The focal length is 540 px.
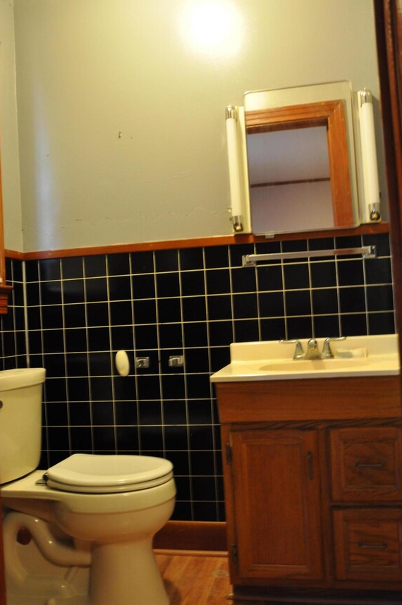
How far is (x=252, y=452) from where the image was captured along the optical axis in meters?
1.89

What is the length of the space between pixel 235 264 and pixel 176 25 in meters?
1.12

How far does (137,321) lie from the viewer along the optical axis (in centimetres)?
245

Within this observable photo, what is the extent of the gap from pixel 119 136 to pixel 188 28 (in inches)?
22.4

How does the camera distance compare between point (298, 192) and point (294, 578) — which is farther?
point (298, 192)

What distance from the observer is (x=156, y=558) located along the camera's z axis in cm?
235

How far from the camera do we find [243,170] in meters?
2.38

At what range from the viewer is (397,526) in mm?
1783

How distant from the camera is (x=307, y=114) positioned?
7.68 feet

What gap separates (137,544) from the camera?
6.17 feet

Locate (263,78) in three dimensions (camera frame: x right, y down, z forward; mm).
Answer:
(273, -981, 2391)

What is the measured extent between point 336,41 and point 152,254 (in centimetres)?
122

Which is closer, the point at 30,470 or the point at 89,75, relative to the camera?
the point at 30,470

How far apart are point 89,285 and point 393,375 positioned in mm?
1382

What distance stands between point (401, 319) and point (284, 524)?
130cm

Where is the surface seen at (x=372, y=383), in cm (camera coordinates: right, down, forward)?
(57, 27, 182)

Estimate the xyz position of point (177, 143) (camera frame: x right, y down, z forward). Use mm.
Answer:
(-107, -719, 2461)

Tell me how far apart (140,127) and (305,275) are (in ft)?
3.31

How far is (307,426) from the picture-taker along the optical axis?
1859 millimetres

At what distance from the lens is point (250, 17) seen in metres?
2.40

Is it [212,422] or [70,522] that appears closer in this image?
[70,522]
